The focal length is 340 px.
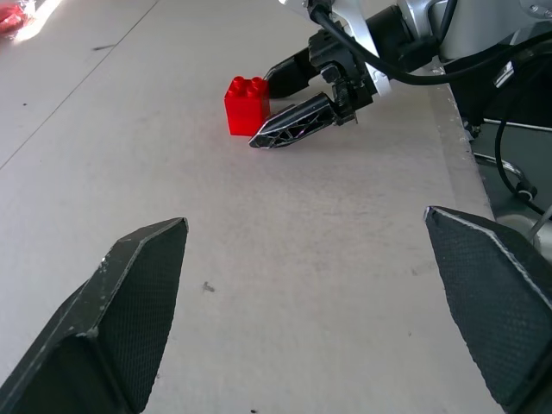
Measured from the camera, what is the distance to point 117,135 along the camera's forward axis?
0.314m

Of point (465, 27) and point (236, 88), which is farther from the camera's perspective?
point (236, 88)

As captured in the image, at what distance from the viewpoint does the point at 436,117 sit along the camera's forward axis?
0.279 meters

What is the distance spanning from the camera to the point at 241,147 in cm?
28.5

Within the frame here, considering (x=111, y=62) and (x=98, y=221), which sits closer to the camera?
(x=98, y=221)

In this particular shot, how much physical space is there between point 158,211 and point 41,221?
0.296 feet

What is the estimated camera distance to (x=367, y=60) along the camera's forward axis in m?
0.210

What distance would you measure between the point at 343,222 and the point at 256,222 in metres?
0.058

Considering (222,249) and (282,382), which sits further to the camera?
(222,249)

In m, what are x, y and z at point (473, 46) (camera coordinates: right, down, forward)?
(0.130, -0.107, 0.221)

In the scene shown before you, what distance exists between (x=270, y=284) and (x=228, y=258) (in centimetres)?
3.3

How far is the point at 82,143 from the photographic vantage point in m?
0.311

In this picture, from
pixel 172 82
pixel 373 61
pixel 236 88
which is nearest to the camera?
pixel 373 61

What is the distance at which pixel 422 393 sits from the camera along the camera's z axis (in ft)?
0.506

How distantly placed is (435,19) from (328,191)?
0.447 ft

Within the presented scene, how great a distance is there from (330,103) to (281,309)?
0.501ft

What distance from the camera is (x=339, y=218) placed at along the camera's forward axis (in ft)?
0.746

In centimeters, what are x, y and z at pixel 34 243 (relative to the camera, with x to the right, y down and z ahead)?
(-17.2, 2.5, 23.8)

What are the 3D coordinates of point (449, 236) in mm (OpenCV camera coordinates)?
(45, 7, 88)

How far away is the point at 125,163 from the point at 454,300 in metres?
0.272

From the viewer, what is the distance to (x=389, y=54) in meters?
0.239

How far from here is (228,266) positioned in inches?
8.31

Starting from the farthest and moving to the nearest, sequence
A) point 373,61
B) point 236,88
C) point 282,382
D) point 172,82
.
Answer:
point 172,82
point 236,88
point 373,61
point 282,382
